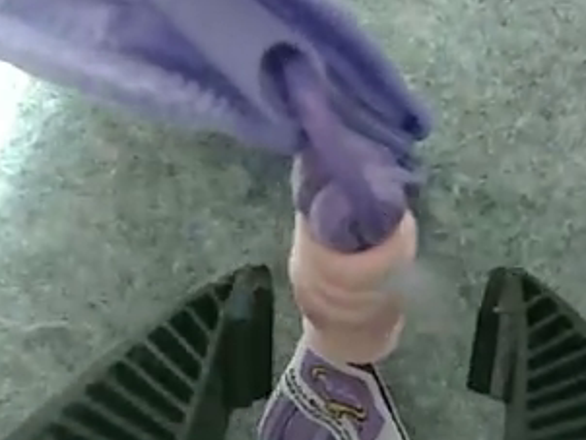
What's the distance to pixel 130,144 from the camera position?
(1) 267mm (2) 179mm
1
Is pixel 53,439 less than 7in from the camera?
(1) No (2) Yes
2
